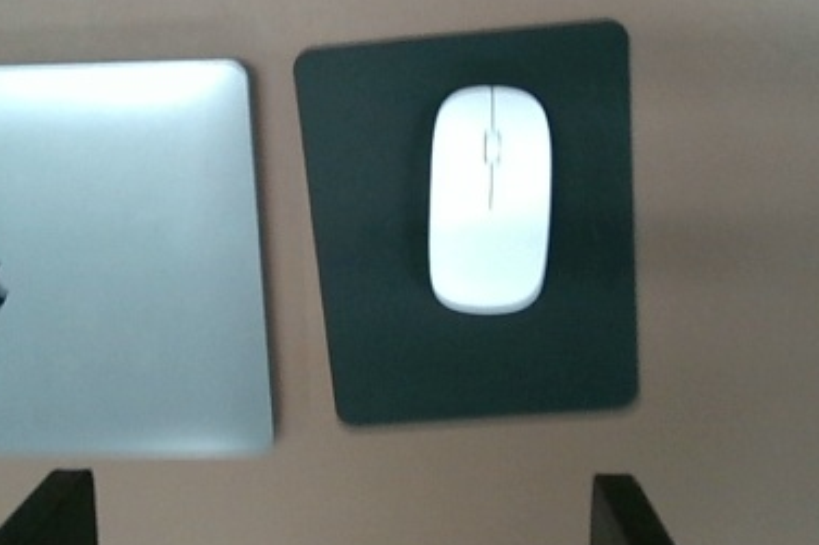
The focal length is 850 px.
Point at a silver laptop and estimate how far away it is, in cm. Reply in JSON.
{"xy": [1, 259], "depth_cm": 43.7}
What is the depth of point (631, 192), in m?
0.424
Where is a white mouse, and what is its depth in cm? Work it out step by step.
Location: (492, 144)
Endpoints: (485, 314), (494, 88)
Size in the image = sqrt((494 - 485)^2 + (314 - 88)^2) = 226 px
Physical size: about 11.3 cm
Distance from the camera = focal length * physical size / size in the image = 850 * 11.3 / 226 = 42.5 cm
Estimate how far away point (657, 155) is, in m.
0.420
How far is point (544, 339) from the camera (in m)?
0.445
